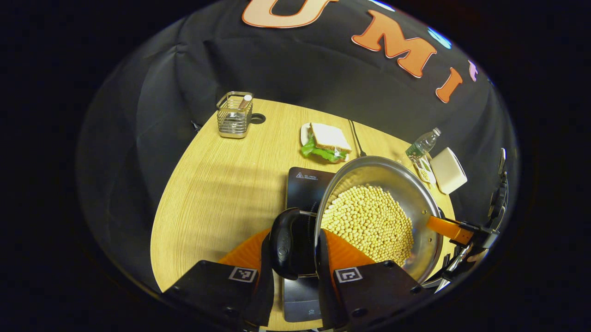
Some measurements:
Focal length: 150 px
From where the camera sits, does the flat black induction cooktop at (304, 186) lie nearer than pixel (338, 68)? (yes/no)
Yes
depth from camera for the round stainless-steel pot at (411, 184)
~0.206 m
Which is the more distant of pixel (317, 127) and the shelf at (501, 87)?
I don't see a shelf.
